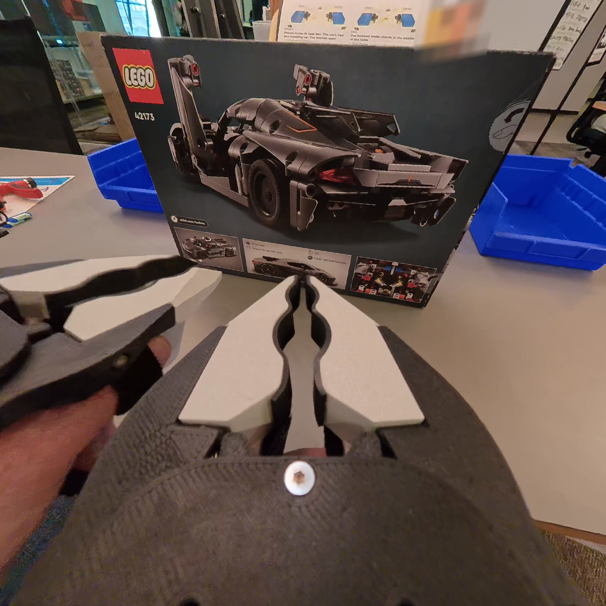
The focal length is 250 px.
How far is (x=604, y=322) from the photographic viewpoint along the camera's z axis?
1.170 feet

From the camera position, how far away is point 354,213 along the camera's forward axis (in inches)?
11.56

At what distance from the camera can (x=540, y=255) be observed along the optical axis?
424mm

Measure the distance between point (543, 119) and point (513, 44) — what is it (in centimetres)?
451.1

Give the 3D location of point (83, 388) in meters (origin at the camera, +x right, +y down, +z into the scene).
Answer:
(-0.083, 0.032, 0.096)

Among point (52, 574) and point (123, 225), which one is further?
point (123, 225)

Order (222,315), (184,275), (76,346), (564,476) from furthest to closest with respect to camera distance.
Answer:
(222,315), (564,476), (184,275), (76,346)

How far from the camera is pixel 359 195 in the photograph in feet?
0.913

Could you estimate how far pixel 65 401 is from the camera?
0.093 metres

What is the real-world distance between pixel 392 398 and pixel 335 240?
0.275 m

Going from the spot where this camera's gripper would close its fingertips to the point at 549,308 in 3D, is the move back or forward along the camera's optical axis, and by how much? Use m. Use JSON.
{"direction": "forward", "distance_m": 0.221}

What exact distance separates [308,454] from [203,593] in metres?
0.220

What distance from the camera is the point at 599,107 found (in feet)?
5.782

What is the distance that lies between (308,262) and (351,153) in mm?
143

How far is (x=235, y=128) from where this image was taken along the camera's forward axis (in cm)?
26.1

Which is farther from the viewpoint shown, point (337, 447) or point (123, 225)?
point (123, 225)

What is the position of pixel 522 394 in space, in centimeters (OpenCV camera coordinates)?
(24.1, 10.1, 28.0)

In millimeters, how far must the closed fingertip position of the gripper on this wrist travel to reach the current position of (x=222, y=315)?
229

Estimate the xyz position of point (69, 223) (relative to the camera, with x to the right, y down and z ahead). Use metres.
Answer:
(-0.471, -0.159, 0.512)

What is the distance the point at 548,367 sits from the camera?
0.999ft

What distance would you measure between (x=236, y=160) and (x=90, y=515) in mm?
310

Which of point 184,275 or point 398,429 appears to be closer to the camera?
point 398,429

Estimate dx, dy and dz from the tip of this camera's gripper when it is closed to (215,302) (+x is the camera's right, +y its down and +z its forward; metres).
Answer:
(-0.127, 0.014, 0.214)

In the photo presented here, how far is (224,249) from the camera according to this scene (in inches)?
14.74

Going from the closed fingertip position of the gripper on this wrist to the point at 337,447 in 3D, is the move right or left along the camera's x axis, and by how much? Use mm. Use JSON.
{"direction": "right", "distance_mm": 32}

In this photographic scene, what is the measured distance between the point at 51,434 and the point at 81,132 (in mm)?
4691

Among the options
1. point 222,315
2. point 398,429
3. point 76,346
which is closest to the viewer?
point 398,429
